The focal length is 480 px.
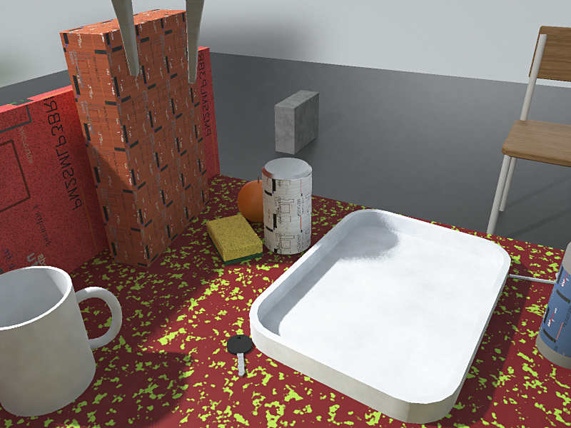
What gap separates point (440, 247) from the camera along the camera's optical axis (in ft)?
2.21

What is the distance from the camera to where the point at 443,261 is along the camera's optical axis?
2.114 feet

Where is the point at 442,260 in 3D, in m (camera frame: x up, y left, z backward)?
(-0.062, -0.211, -0.647)

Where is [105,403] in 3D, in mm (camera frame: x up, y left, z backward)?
(-180, 171, -457)

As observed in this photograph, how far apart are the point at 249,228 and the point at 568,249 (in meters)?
0.39

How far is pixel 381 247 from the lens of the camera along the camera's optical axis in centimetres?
67.6

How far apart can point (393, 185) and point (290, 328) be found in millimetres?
2176

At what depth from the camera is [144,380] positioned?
48.0 centimetres

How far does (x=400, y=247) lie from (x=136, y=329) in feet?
1.19

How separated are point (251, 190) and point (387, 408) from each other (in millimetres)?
377

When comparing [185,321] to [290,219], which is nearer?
[185,321]

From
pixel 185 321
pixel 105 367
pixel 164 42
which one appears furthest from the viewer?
pixel 164 42

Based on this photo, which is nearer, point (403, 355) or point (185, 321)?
point (403, 355)

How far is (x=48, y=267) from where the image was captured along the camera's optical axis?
46.7 cm

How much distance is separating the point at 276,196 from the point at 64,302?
28.5 cm

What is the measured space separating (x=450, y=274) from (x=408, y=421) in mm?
237

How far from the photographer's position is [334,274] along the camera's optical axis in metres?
0.62

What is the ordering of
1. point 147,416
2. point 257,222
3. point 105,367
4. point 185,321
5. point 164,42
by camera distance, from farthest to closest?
point 257,222 > point 164,42 > point 185,321 > point 105,367 > point 147,416

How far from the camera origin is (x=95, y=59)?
51.2 cm

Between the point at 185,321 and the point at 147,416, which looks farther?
the point at 185,321

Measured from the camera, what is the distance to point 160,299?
1.926ft

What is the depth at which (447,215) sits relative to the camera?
2.33m

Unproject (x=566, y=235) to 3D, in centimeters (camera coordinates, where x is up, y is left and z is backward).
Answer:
(-9.5, -126.1, -215.8)
